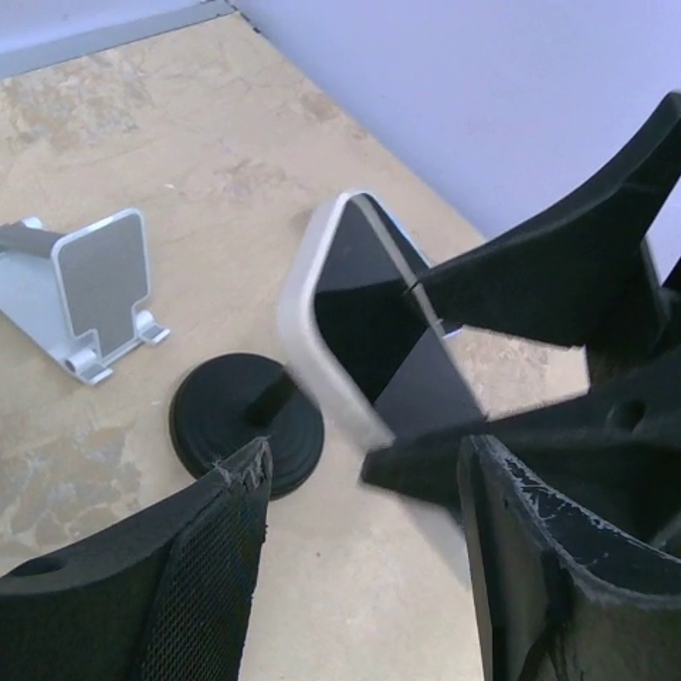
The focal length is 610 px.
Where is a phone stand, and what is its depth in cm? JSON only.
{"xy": [63, 283], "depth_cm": 33.8}
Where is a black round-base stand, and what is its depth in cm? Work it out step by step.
Location: (239, 403)
Edge pixels: (174, 401), (323, 442)
Apparent size = √((323 - 174)² + (442 - 401)²) = 155 px
Physical size ≈ 10.8 cm
Distance from the camera = focal length · physical size / apparent size = 610 · 10.8 / 155 = 42.5 cm
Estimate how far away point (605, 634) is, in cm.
5.7
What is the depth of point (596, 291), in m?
0.224
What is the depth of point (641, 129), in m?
0.197
